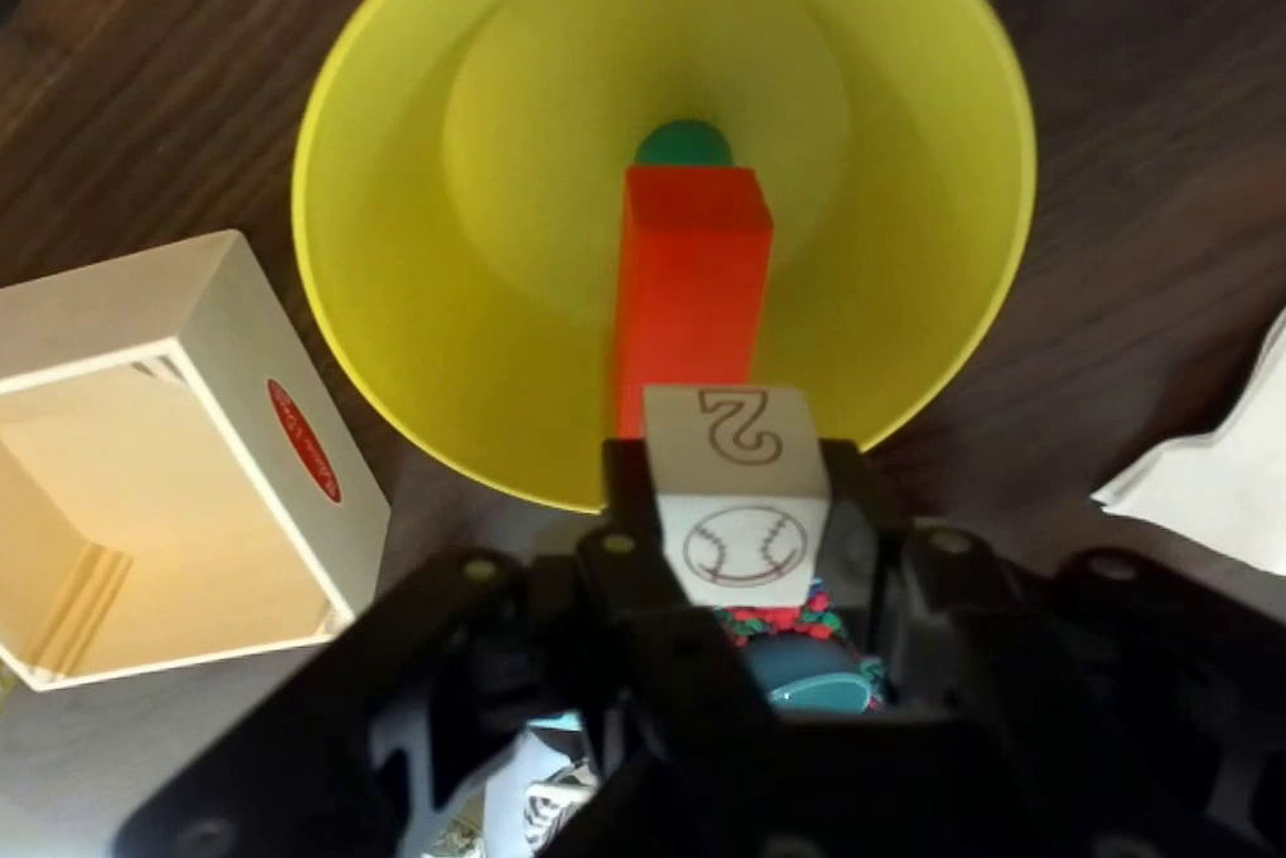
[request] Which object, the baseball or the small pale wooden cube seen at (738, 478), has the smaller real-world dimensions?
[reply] the baseball
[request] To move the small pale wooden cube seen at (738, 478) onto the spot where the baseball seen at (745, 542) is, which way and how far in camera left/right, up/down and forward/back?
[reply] right: 0.1 inches, down: 0.4 inches, forward: 0.1 inches
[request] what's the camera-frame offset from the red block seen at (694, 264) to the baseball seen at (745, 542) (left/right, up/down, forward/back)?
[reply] right: 0.1 inches, down: 2.0 inches, back: 1.7 inches
